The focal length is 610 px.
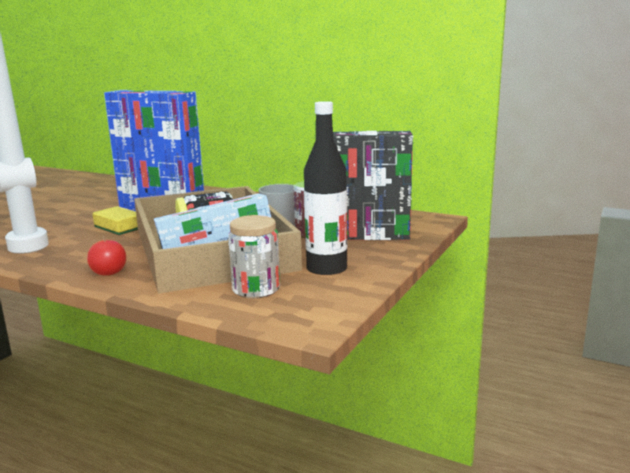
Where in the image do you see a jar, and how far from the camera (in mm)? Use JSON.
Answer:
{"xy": [254, 256], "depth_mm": 973}

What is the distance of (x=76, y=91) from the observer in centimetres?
215.6

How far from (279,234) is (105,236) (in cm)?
47.0

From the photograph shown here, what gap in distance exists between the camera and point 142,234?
47.92 inches

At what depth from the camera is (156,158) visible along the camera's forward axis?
140.5cm

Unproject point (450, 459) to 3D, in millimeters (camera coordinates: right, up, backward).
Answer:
(418, -686, -1861)

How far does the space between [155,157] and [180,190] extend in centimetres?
9.6

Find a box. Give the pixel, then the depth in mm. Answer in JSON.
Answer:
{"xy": [377, 183], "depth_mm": 1229}

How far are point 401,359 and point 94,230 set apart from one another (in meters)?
0.974

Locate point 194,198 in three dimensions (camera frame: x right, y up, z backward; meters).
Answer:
(-0.256, 0.081, -1.280)

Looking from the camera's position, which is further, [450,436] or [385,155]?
[450,436]

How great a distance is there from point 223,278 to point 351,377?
3.282 feet

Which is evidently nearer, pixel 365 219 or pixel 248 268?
pixel 248 268

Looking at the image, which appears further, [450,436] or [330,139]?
[450,436]

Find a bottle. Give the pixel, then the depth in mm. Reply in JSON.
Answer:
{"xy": [325, 199], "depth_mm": 1047}

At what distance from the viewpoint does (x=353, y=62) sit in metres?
1.632

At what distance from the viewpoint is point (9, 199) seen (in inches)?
47.97

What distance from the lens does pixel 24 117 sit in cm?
233.1

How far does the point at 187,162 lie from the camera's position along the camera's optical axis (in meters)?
1.375

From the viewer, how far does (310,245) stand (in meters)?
1.087

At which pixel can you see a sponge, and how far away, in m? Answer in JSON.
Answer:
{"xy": [116, 220], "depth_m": 1.330}
